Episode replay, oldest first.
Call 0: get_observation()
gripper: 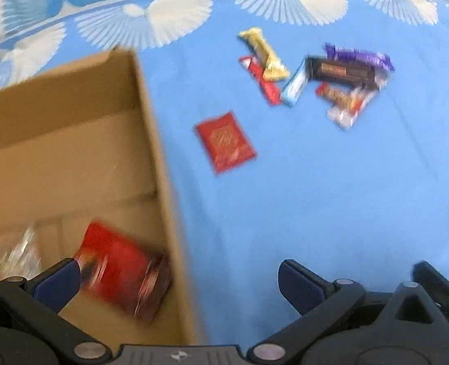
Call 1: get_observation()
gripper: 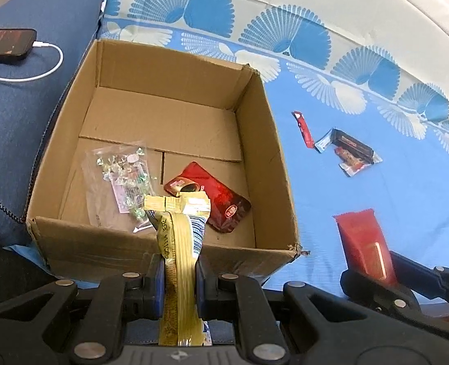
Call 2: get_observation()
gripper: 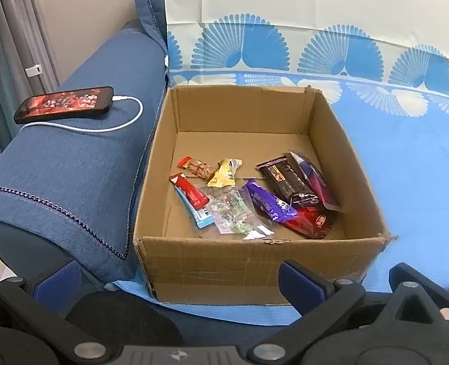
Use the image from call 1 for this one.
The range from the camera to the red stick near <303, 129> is 65 centimeters.
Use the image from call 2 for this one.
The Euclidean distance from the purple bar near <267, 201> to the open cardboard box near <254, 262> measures 14 centimeters.
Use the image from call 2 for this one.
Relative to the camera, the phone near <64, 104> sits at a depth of 41 centimeters.
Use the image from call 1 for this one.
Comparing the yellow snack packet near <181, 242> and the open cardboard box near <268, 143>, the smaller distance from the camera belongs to the yellow snack packet.
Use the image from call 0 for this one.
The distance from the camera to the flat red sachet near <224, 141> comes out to 38 centimeters.
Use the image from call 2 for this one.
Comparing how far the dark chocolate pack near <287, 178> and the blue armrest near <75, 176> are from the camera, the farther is the dark chocolate pack.
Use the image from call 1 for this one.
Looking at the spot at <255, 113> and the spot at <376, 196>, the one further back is the spot at <376, 196>.
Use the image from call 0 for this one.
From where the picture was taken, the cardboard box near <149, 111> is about 26 centimeters away.
